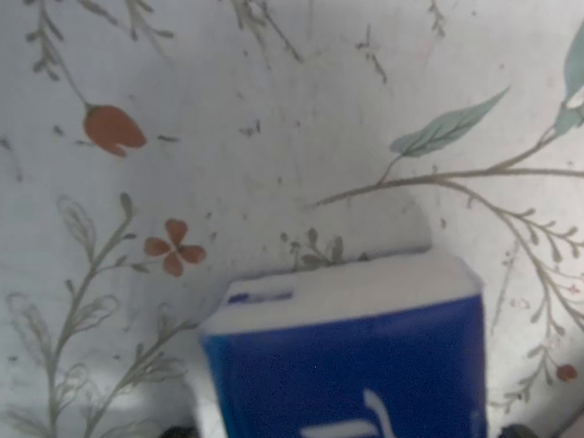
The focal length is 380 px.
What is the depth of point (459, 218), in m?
0.093
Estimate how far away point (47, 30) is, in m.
0.074
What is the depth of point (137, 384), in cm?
9.3
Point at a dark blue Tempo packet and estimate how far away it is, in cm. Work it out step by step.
Location: (344, 353)
Edges: (224, 420), (484, 410)
Size in pixels = √((484 − 224)² + (420 − 410)²) = 260 px
Real size ≈ 4.8 cm
Depth = focal length × real size ÷ size in pixels = 380 × 4.8 ÷ 260 = 7.0 cm
